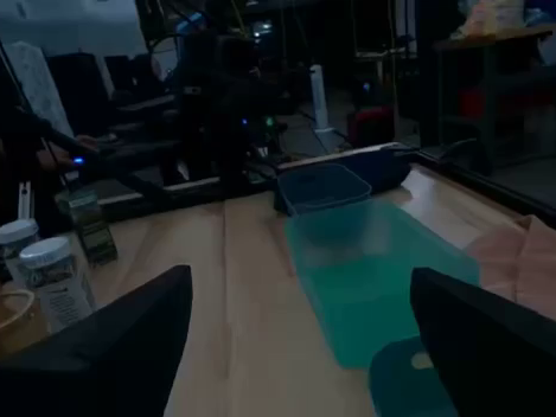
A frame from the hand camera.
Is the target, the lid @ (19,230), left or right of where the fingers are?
left
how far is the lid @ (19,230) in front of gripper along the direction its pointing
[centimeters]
30.7
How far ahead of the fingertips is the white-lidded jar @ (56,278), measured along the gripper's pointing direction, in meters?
0.227
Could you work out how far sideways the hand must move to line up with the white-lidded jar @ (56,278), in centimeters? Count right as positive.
-21.7
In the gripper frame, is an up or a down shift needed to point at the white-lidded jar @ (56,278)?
down
